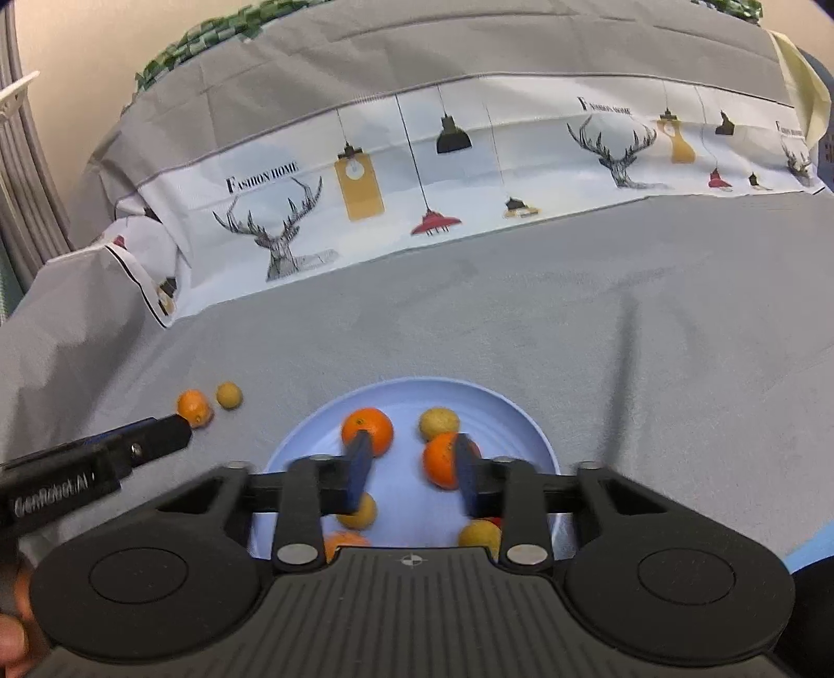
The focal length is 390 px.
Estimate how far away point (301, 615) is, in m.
0.04
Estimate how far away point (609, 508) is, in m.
0.07
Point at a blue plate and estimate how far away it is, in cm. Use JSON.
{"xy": [418, 514], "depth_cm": 23.8}
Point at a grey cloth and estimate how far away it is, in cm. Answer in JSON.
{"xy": [322, 57], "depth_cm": 50.0}
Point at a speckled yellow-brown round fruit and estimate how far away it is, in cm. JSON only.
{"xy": [438, 420], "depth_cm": 27.1}
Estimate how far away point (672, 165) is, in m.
0.56
